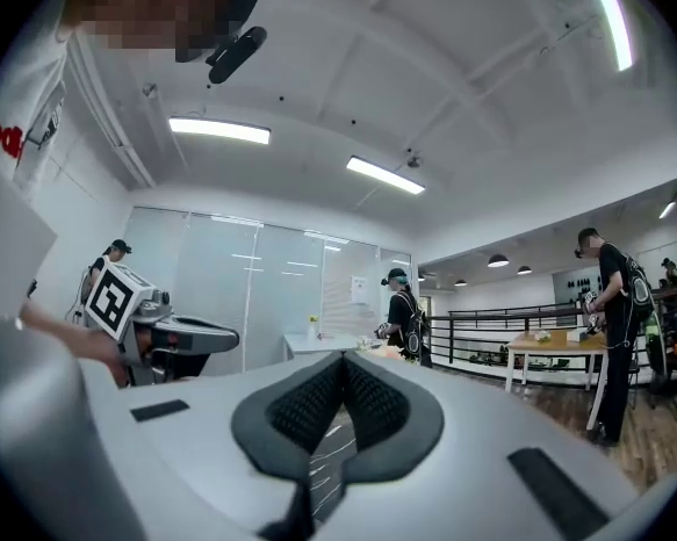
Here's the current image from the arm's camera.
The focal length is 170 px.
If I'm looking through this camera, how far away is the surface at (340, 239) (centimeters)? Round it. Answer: About 312 centimeters.
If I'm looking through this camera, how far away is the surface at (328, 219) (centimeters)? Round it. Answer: About 310 centimeters.
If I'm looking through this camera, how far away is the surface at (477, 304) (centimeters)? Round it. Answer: About 385 centimeters.
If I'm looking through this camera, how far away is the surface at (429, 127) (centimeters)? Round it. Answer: About 203 centimeters.
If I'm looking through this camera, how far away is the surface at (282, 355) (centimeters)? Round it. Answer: About 240 centimeters.
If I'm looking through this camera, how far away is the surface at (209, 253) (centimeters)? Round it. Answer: About 228 centimeters.
